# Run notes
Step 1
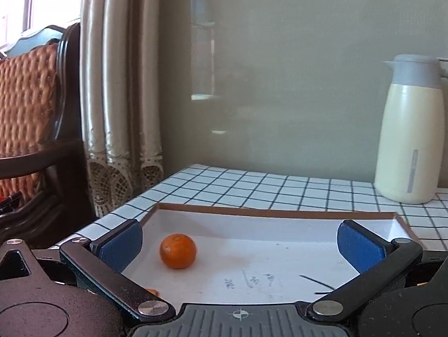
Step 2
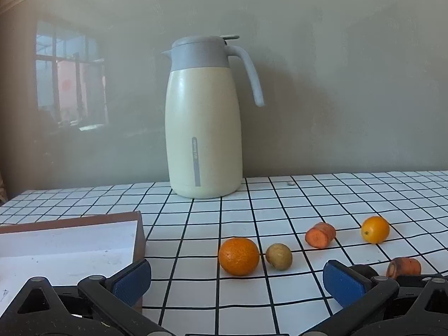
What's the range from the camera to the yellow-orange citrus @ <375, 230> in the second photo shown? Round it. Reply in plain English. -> The yellow-orange citrus @ <375, 230> in the second photo shown sits about 0.27 m away.
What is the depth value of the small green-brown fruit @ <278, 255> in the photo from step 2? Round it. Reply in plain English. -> Roughly 0.25 m.
